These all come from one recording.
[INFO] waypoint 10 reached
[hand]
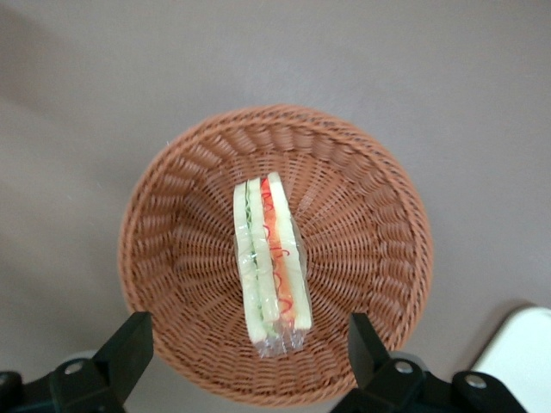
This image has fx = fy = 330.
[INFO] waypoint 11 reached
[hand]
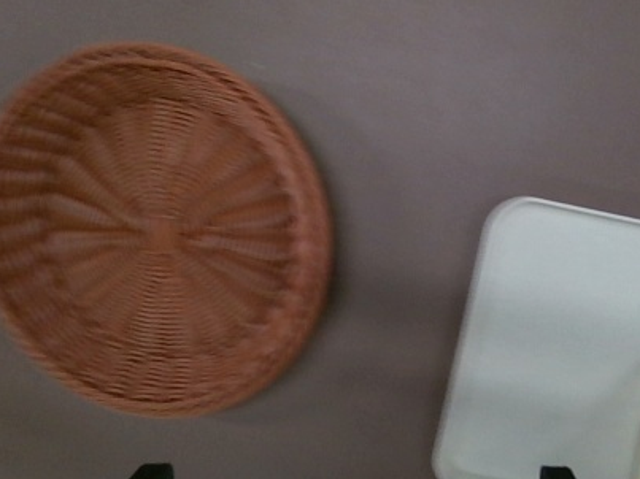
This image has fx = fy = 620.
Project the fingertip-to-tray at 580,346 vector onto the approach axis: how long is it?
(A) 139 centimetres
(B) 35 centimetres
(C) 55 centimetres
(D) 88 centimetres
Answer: B
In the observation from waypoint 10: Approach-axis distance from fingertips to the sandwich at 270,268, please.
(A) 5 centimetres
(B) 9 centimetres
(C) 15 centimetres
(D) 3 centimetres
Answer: B
